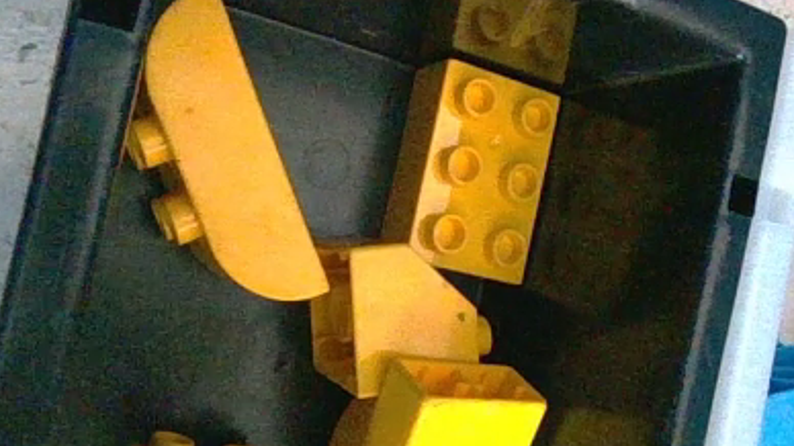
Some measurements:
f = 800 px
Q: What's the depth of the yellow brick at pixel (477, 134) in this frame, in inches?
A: approximately 7.4 inches
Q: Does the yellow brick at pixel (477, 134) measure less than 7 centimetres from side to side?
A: yes
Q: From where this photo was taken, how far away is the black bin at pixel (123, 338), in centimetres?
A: approximately 17.4 centimetres
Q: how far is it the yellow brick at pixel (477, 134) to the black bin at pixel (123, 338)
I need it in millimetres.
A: approximately 92 millimetres
